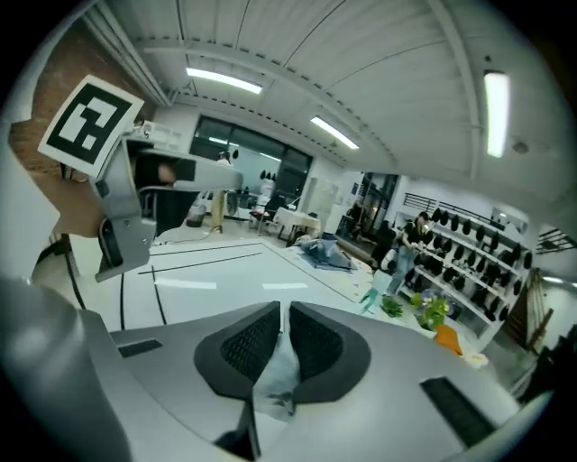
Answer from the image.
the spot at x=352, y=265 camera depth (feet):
3.2
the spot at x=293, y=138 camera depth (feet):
10.6
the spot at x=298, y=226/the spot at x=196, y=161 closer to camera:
spot at x=196, y=161
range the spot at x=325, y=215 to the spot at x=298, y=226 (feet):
5.5
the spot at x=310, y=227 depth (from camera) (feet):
9.4
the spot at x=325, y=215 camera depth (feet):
13.4
